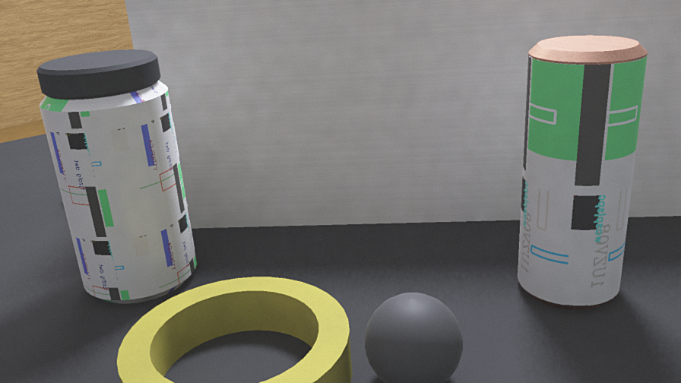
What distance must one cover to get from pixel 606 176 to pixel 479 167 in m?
0.13

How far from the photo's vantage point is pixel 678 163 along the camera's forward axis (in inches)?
16.20

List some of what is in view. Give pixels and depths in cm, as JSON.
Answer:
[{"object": "jar", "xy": [118, 172], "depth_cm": 33.0}, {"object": "ball", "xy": [413, 340], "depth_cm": 25.7}, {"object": "can", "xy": [578, 167], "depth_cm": 29.7}]

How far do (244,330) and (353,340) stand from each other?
0.06 m

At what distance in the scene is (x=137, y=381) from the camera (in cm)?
26.0

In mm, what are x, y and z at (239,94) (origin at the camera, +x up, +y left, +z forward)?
(64, 67, 416)

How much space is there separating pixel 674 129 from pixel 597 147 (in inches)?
5.79

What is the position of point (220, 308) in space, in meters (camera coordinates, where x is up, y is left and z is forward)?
(-0.060, 0.062, 0.323)

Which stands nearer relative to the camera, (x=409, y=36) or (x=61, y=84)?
(x=61, y=84)

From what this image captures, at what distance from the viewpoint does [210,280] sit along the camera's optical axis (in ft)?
1.26

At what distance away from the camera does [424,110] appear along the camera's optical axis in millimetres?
411

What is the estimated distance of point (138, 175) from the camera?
335 millimetres

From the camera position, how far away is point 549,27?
0.39m

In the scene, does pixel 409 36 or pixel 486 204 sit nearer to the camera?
pixel 409 36

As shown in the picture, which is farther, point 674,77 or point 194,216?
point 194,216

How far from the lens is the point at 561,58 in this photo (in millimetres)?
285

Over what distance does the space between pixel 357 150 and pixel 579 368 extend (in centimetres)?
20.0

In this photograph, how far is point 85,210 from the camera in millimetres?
338
